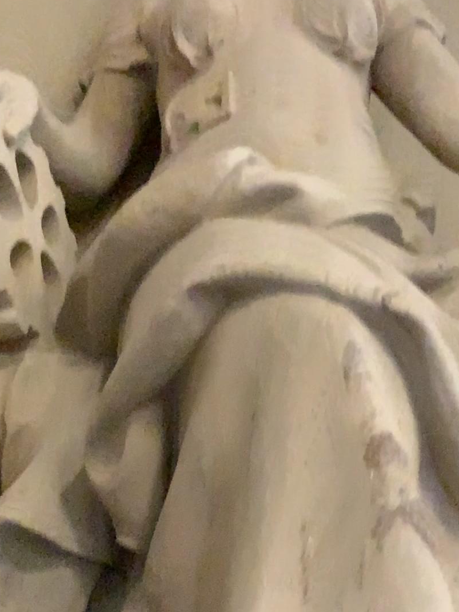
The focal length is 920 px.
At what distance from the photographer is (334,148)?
209 centimetres

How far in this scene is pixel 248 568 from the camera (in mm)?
1020

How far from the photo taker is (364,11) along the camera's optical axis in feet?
7.78

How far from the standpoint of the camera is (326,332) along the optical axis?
113 cm

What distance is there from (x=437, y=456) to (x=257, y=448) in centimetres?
26

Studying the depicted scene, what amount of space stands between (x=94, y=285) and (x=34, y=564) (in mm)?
500

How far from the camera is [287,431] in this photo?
108cm

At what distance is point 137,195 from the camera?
5.23 ft

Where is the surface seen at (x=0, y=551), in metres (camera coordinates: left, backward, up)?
(0.37, -1.46, -0.39)

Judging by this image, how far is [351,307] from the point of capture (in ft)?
3.83

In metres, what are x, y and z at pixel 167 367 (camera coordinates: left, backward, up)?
(0.09, -1.31, -0.09)

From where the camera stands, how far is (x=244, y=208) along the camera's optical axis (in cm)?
158

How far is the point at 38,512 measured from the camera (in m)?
1.49

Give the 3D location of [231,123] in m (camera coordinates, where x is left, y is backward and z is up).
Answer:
(-0.01, -2.14, 0.42)
